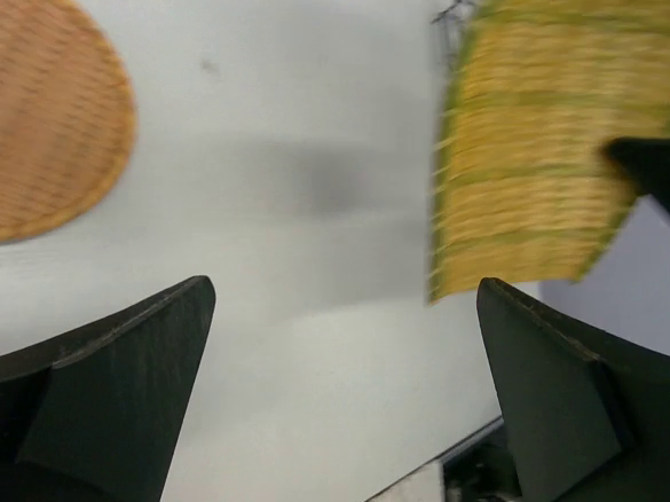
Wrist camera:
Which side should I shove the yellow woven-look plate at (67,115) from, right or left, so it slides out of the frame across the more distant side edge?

left

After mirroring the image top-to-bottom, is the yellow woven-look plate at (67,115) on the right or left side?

left

